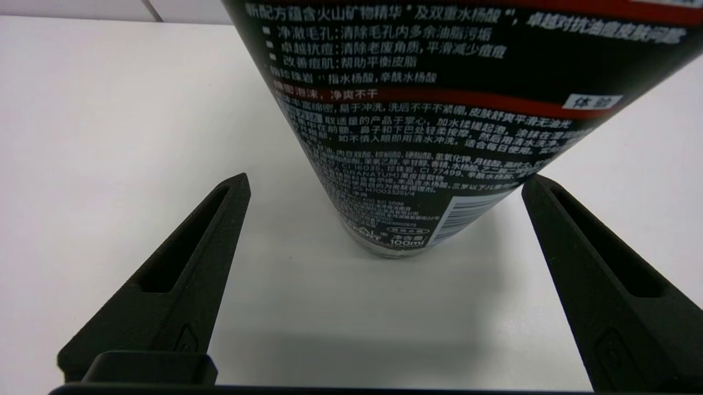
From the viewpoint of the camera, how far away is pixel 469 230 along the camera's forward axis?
0.15 meters

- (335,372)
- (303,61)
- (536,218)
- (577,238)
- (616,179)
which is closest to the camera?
(303,61)

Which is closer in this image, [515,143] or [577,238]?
[515,143]

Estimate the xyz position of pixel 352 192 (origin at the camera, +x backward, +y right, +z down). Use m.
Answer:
(-0.088, -0.001, -0.002)

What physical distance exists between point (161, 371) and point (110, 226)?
12.7 centimetres

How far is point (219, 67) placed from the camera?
0.583 feet

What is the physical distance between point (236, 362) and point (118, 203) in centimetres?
8.8

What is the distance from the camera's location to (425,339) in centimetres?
14.0

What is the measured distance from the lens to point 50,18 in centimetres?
18.8

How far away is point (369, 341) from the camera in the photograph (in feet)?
0.46

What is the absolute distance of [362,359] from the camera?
0.14 m

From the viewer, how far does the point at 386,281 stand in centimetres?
14.7

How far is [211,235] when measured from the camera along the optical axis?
8.8 centimetres

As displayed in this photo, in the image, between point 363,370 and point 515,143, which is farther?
point 363,370

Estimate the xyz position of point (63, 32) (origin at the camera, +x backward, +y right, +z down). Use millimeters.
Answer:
(-185, -152, -88)

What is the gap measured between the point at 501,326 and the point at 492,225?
0.04 metres

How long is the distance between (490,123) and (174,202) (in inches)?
5.61

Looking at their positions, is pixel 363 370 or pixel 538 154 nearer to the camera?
pixel 538 154

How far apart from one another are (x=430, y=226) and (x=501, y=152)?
0.04 meters

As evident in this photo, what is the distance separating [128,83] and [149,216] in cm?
7.2

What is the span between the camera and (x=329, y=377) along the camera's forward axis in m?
0.14

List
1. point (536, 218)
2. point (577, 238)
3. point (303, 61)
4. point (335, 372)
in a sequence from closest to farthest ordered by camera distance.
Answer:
point (303, 61)
point (577, 238)
point (536, 218)
point (335, 372)

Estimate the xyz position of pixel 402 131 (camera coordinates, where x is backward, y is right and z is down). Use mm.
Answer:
(-64, 9, -12)
